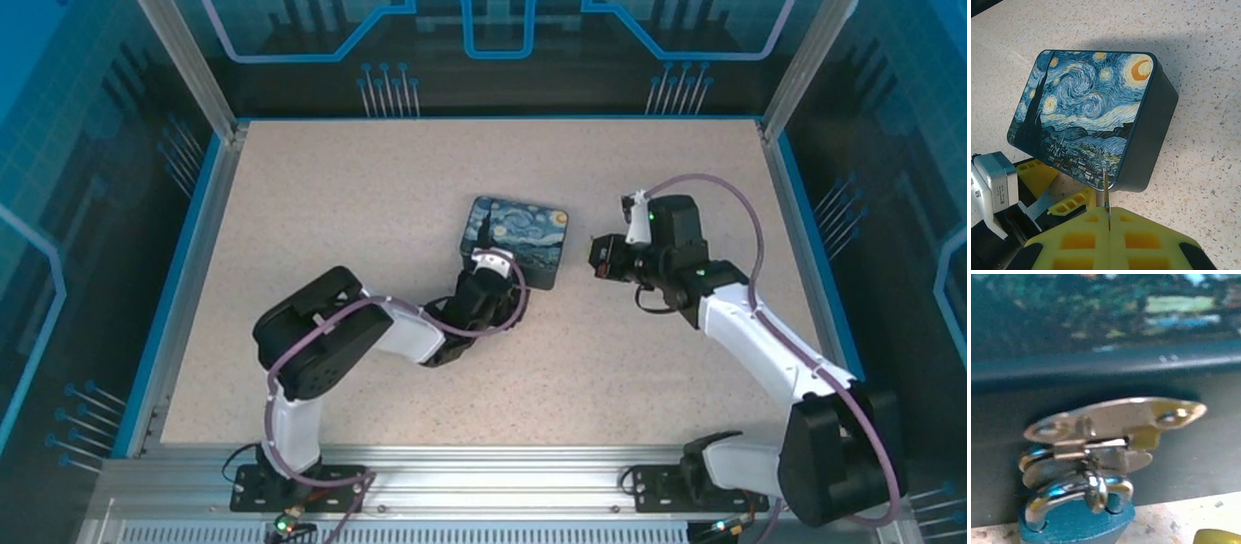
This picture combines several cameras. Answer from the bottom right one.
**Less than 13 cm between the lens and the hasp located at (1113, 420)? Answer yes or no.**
Yes.

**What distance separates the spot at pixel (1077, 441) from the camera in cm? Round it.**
The camera is 6 cm from the spot at pixel (1077, 441).

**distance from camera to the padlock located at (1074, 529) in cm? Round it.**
I'd say 8 cm.

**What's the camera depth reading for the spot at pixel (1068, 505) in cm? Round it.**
That's 8 cm.

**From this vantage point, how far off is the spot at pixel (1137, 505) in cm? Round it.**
11 cm or so.

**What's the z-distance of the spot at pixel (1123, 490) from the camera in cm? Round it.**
The depth is 8 cm.

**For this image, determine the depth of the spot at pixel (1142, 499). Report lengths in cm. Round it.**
The spot at pixel (1142, 499) sits about 11 cm away.

